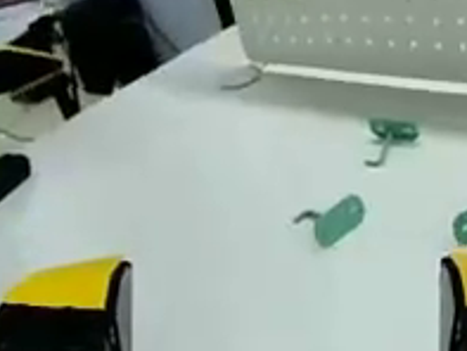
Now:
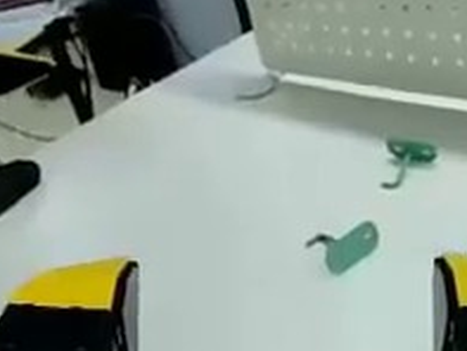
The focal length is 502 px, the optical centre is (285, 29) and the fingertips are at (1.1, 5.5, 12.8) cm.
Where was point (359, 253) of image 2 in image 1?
[346, 226]
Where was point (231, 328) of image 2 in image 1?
[222, 306]
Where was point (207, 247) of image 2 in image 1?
[196, 230]
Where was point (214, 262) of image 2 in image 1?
[204, 243]
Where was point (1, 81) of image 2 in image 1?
out of view
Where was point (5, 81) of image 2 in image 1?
out of view
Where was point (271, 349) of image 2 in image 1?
[263, 325]
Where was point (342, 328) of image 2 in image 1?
[331, 304]
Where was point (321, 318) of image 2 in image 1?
[310, 295]
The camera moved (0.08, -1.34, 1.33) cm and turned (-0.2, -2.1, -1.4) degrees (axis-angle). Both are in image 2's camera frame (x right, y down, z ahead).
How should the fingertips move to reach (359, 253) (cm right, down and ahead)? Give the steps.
In image 1: (346, 226)
Lens distortion: too large to triangulate
Depth by eye: about 31.0 cm
Right of the camera: about 4.9 cm
Down from the camera: about 15.0 cm
From the fingertips = (right, down, depth) - fingertips = (4.9, 15.0, 31.0) - (1.1, 5.5, 12.8) = (3.8, 9.5, 18.2) cm
Would the fingertips close on that exact spot? no
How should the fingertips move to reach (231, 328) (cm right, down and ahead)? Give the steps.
In image 1: (222, 306)
Lens distortion: too large to triangulate
Depth by eye: about 27.5 cm
Right of the camera: about -3.4 cm
Down from the camera: about 18.8 cm
From the fingertips = (right, down, depth) - fingertips = (-3.4, 18.8, 27.5) - (1.1, 5.5, 12.8) = (-4.5, 13.3, 14.7) cm
Would the fingertips close on that exact spot? no
